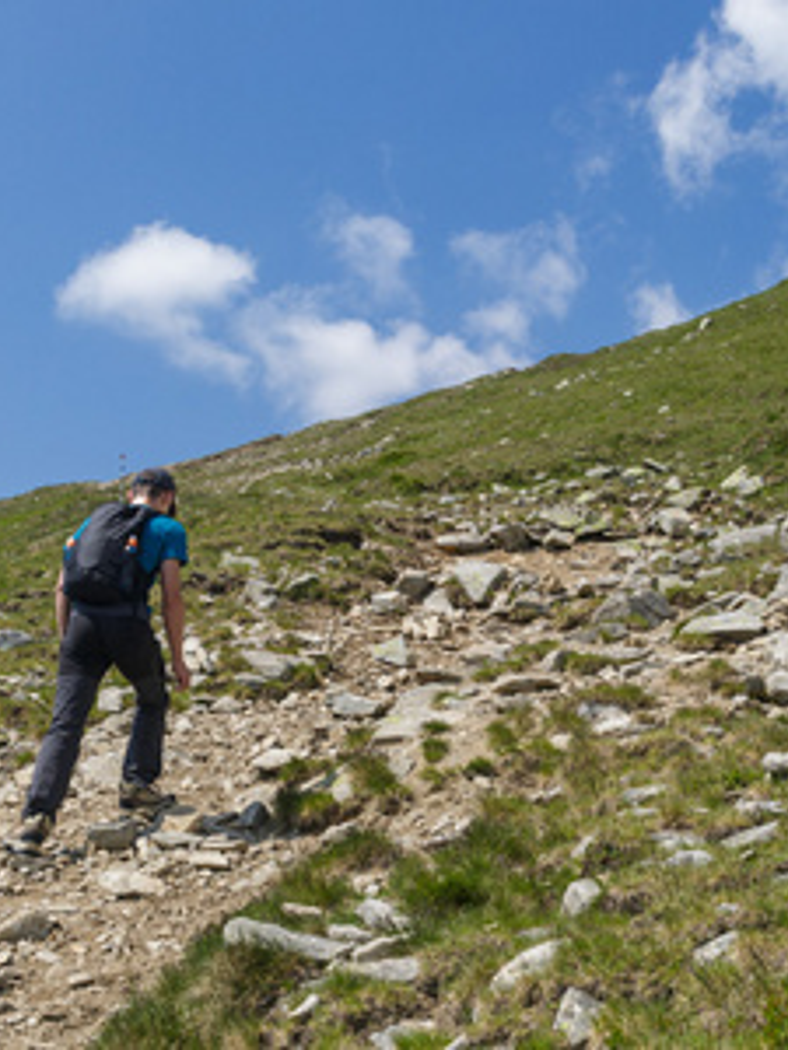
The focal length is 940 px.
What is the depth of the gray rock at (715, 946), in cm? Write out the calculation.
Edge pixels: (692, 957), (738, 941)
Physical size: about 29.9 cm
Size in pixels = sqrt((738 - 692)^2 + (957 - 941)^2) = 49 px
Depth = focal length * physical size / size in pixels = 940 * 29.9 / 49 = 573.6 cm
